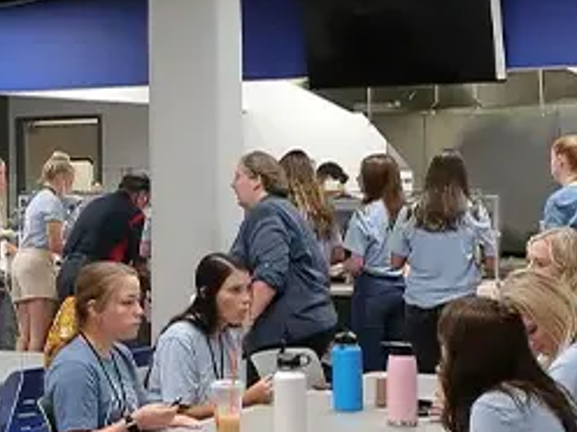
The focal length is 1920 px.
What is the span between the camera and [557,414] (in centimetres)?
410

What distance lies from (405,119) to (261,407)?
6.69 m

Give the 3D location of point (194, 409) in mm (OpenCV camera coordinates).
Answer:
(-238, 481, 4776)

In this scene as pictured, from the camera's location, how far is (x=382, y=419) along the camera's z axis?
4.90 meters

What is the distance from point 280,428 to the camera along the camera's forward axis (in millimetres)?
4353

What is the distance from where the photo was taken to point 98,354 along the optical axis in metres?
4.61

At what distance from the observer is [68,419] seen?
176 inches

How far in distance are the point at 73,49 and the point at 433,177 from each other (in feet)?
9.78

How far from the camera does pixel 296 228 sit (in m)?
7.35

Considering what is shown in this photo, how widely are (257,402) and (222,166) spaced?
279cm

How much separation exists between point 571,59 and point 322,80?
128cm

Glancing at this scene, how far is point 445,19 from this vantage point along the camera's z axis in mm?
9735

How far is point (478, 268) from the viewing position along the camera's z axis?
27.6ft

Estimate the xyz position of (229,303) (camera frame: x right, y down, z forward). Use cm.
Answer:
(-16, 23, 511)

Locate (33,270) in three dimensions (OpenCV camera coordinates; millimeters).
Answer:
(-1254, 266, 9383)

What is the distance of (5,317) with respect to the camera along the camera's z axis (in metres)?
11.2

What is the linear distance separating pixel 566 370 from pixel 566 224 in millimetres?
3445
